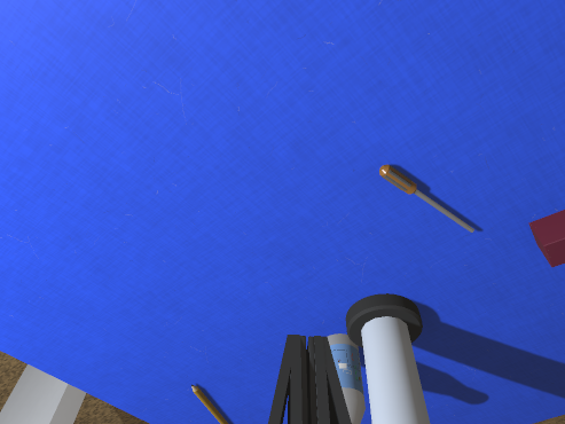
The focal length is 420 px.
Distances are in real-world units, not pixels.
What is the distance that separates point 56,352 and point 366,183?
1.655 feet

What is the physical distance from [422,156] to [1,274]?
1.632 feet

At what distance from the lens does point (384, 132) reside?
1.226 feet

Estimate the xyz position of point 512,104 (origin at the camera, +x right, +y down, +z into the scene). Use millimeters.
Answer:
(192, -89, 354)

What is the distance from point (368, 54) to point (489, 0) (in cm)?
9.1

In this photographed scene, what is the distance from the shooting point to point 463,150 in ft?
1.253

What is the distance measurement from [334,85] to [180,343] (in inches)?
16.12

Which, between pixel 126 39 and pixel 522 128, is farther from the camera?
pixel 522 128

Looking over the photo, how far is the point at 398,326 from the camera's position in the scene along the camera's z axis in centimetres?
49.0

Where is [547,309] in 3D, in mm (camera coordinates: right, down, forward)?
(314, 116, 510)

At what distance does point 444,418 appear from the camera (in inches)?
26.72

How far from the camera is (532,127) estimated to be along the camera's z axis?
1.200 feet

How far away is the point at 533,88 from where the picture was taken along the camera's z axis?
0.345 m

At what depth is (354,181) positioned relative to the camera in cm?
40.7

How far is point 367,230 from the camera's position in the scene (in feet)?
1.459
